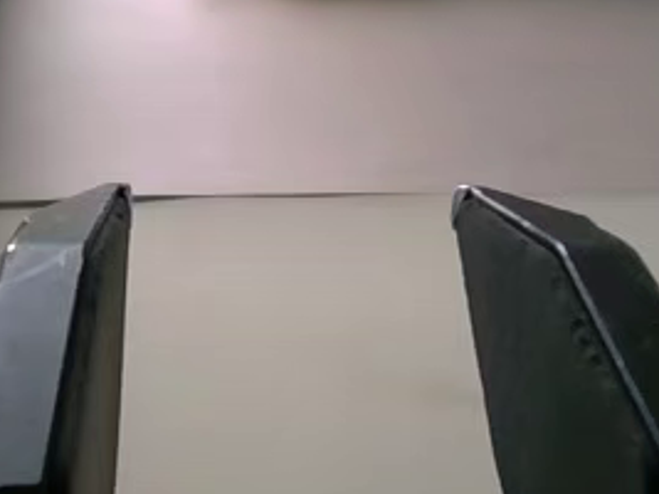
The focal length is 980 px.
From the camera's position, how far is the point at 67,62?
0.37 metres

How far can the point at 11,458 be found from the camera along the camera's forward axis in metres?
0.06

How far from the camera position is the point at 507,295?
0.304ft

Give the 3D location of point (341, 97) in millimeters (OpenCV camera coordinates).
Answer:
(4, -56, 363)

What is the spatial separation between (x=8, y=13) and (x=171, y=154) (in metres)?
0.12

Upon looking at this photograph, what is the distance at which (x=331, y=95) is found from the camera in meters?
0.36

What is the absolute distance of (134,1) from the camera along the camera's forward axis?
0.41m

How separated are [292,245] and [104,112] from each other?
9.9cm

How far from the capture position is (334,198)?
320 mm

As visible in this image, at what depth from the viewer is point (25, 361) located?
0.07 meters

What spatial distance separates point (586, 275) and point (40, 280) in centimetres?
4.2

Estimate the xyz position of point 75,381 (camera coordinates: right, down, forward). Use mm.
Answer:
(-17, 9, 66)

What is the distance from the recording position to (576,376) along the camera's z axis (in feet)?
0.25

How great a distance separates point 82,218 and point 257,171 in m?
0.24

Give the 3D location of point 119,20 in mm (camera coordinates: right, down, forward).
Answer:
(-88, -95, 398)

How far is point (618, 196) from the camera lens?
32.5 centimetres
